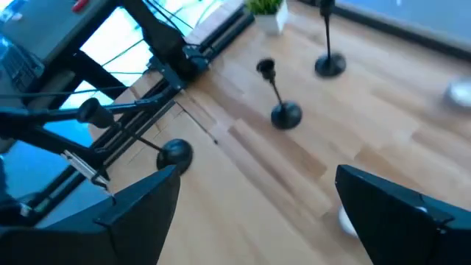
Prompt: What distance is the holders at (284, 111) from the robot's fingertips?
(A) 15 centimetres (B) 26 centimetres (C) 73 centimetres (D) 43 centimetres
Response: D

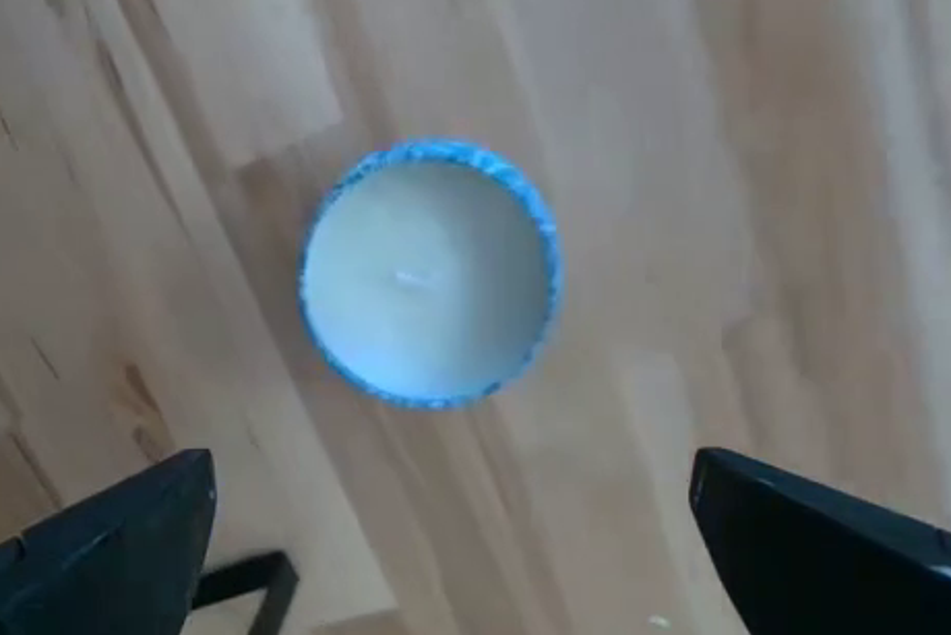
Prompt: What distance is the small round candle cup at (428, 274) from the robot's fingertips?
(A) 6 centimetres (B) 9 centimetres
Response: A

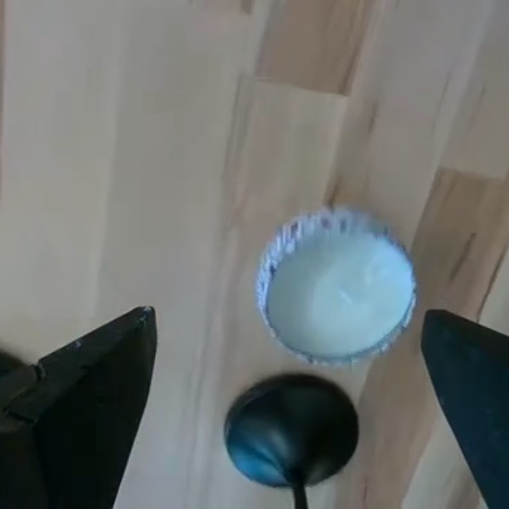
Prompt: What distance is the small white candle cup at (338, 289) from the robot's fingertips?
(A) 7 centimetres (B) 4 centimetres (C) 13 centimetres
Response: A

